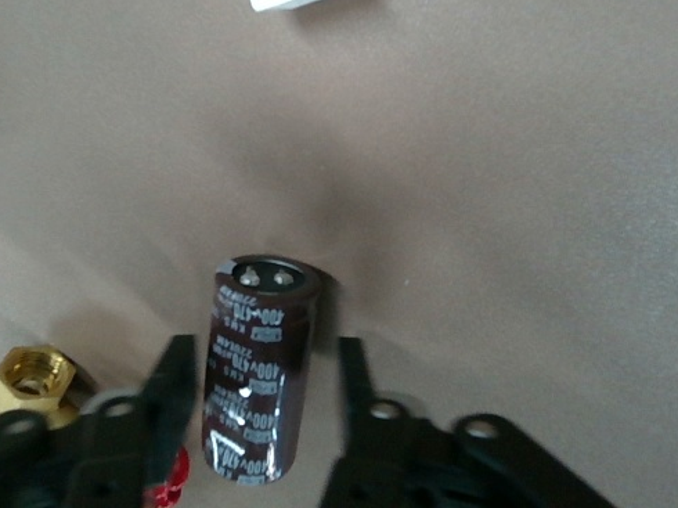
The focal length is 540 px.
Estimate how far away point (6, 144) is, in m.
0.180
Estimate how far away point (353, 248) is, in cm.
16.0
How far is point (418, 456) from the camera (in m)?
0.107
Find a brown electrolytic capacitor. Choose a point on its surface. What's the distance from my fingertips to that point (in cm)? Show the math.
Where the fingertips would meet: pixel (264, 384), depth ~ 16.4 cm
Brown electrolytic capacitor: pixel (260, 375), depth ~ 14.6 cm
Forward = object depth - fingertip depth = 14.6 - 16.4 = -1.8 cm
Right of the fingertips ~ 0.0 cm
Down from the fingertips ~ -0.9 cm
Straight-line distance = sqrt(forward**2 + right**2 + down**2) = sqrt((-1.8)**2 + 0.0**2 + (-0.9)**2) = 2.0 cm
